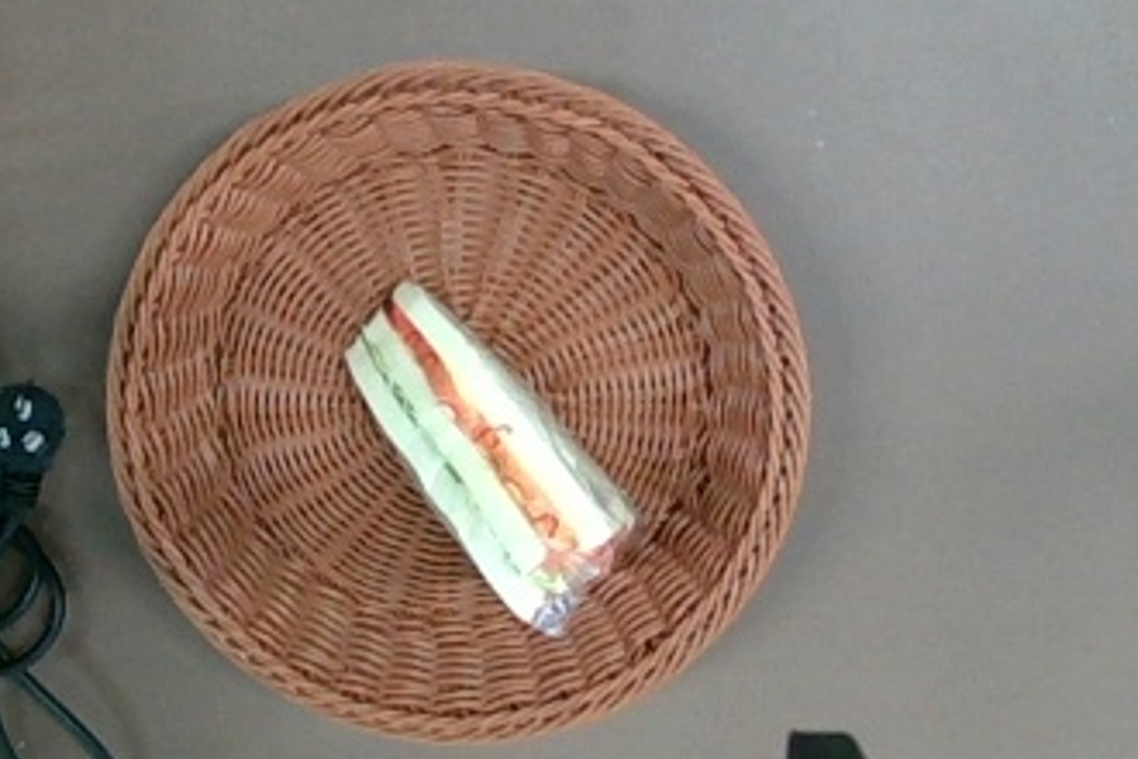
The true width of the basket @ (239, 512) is 29.0cm.
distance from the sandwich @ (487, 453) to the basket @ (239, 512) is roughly 14.5cm
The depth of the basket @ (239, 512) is 60.5cm.
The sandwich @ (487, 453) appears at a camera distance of 52.2cm.
